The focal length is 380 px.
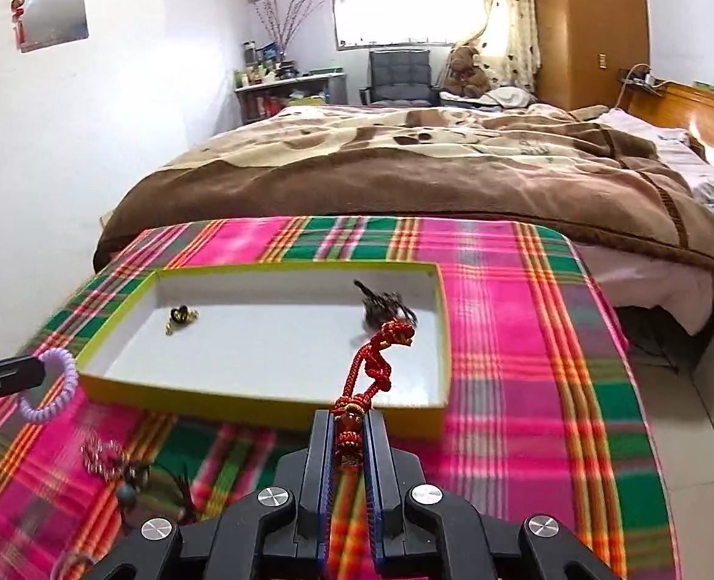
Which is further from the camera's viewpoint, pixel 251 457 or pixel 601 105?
pixel 601 105

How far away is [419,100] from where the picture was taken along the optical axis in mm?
2351

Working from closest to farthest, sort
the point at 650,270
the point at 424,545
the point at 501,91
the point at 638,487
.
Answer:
the point at 424,545, the point at 638,487, the point at 650,270, the point at 501,91

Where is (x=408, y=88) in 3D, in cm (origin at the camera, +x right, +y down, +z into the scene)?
(37.7, -145.6, 243.0)

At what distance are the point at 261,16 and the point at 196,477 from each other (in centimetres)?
329.3

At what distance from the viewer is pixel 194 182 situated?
0.859 m

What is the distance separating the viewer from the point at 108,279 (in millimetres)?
409

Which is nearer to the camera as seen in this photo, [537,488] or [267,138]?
[537,488]

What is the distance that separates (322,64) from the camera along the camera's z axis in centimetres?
260.4

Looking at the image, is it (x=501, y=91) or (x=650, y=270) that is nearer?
(x=650, y=270)

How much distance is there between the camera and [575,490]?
0.163 metres

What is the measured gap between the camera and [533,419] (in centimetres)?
20.7

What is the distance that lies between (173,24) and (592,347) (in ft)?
8.350

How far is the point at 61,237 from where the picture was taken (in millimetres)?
1230

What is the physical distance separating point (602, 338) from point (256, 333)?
285mm

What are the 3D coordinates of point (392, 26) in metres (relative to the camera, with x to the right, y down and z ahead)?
(0.288, -2.033, 2.379)

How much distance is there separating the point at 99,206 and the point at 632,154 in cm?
218.3

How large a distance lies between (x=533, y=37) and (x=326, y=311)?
283.9cm

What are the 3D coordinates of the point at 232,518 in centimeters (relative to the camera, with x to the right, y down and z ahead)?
(-2.5, 4.6, 6.4)

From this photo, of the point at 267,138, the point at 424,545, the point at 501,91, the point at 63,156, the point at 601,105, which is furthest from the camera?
the point at 501,91

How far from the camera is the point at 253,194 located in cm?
80.2

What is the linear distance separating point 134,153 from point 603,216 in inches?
78.15

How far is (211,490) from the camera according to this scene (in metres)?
0.183
